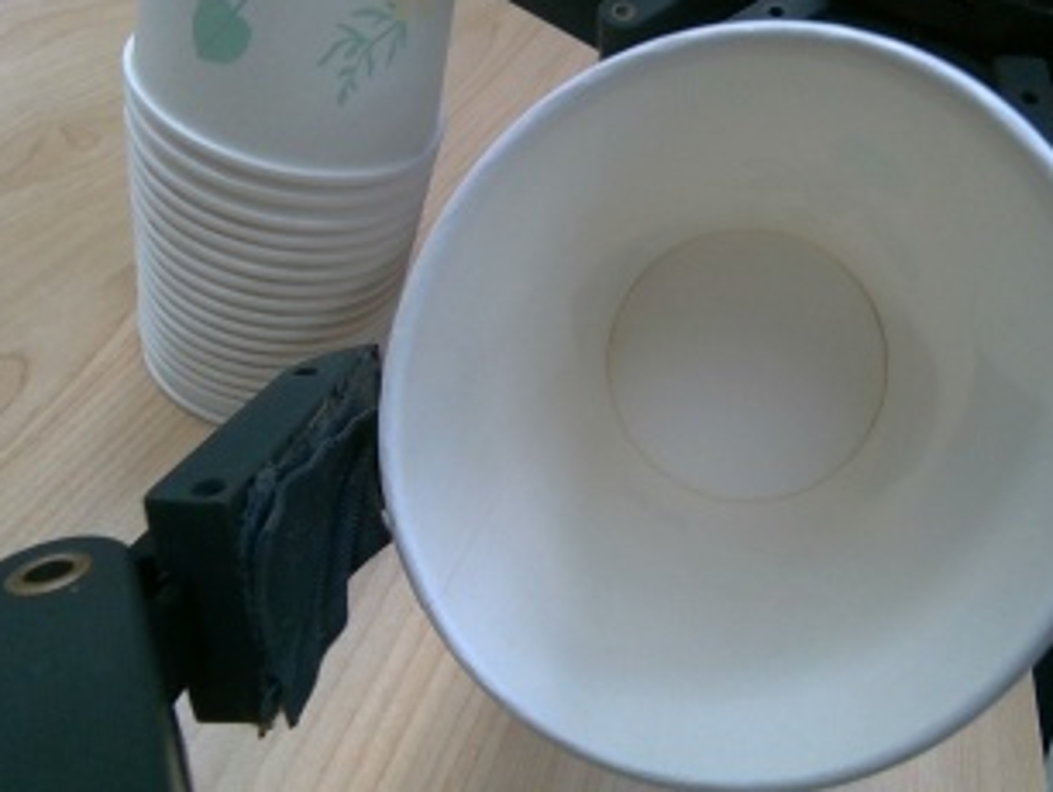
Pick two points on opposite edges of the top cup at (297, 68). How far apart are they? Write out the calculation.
Physical size ≈ 6.3 cm
Edges: (135, 68), (442, 68)
Apparent size = 442 - 135 = 307 px
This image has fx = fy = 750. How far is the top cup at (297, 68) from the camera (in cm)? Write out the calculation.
Depth = focal length * physical size / apparent size = 750 * 6.3 / 307 = 15.4 cm
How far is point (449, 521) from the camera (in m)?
0.084
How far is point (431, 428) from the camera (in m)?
0.084
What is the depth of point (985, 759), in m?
0.246
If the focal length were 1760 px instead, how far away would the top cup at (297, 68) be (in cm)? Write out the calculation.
Depth = focal length * physical size / apparent size = 1760 * 6.3 / 307 = 36.1 cm
